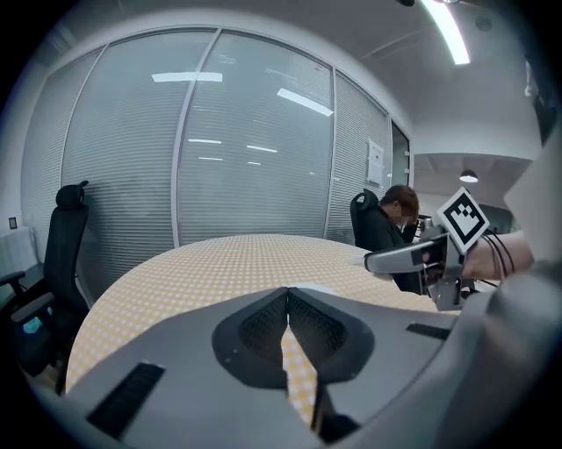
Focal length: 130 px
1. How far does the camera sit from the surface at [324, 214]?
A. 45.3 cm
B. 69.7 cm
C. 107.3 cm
C. 107.3 cm
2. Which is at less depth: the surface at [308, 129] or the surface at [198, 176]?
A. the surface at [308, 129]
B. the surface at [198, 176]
B. the surface at [198, 176]
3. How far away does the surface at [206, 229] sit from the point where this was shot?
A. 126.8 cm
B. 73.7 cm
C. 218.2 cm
B. 73.7 cm
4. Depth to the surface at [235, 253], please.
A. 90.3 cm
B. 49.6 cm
B. 49.6 cm
